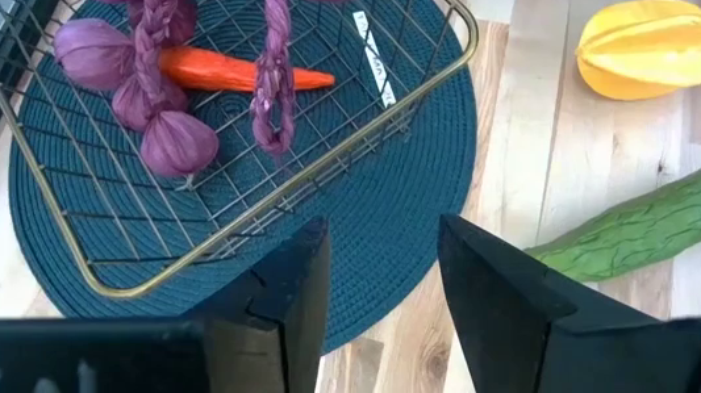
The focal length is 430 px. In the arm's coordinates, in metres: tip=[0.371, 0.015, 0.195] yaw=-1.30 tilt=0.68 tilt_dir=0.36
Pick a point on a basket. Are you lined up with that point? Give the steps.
Basket: pixel (17, 26)
Going straight down, the gripper lands at: (380, 280)
Gap right in the picture ~ -0.311 m
Gap up in the picture ~ 0.214 m
Picture right, in the arm's axes = (cos(yaw), sin(yaw)) = (cos(-1.30), sin(-1.30)) = (0.267, -0.964)
Picture up, in the arm's axes = (-sin(yaw), cos(yaw)) = (0.964, 0.267)
Move = gap right * picture right + gap up * picture up = -0.311 * (0.267, -0.964) + 0.214 * (0.964, 0.267) = (0.123, 0.357) m
Goal = tip + move = (0.371, 0.015) + (0.123, 0.357) = (0.494, 0.372) m
Length of the move = sqrt(0.123**2 + 0.357**2) = 0.378 m
Lined up (within 0.02 m)? 0.378 >= 0.02, so no
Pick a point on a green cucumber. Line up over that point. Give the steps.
Green cucumber: pixel (672, 217)
Going straight down, the gripper lands at: (380, 280)
Gap right in the picture ~ 0.182 m
Gap up in the picture ~ 0.035 m
Picture right, in the arm's axes = (cos(yaw), sin(yaw)) = (cos(-1.30), sin(-1.30)) = (0.267, -0.964)
Picture up, in the arm's axes = (-sin(yaw), cos(yaw)) = (0.964, 0.267)
Move = gap right * picture right + gap up * picture up = 0.182 * (0.267, -0.964) + 0.035 * (0.964, 0.267) = (0.082, -0.166) m
Goal = tip + move = (0.371, 0.015) + (0.082, -0.166) = (0.453, -0.151) m
Length of the move = sqrt(0.082**2 + (-0.166)**2) = 0.185 m
Lined up to begin with (within 0.02 m)? 0.185 >= 0.02, so no
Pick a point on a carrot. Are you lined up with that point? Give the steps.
Carrot: pixel (199, 69)
Going straight down, the gripper lands at: (380, 280)
Gap right in the picture ~ -0.135 m
Gap up in the picture ~ 0.157 m
Picture right, in the arm's axes = (cos(yaw), sin(yaw)) = (cos(-1.30), sin(-1.30)) = (0.267, -0.964)
Picture up, in the arm's axes = (-sin(yaw), cos(yaw)) = (0.964, 0.267)
Move = gap right * picture right + gap up * picture up = -0.135 * (0.267, -0.964) + 0.157 * (0.964, 0.267) = (0.115, 0.172) m
Goal = tip + move = (0.371, 0.015) + (0.115, 0.172) = (0.486, 0.187) m
Length of the move = sqrt(0.115**2 + 0.172**2) = 0.207 m
Lined up (within 0.02 m)? 0.207 >= 0.02, so no
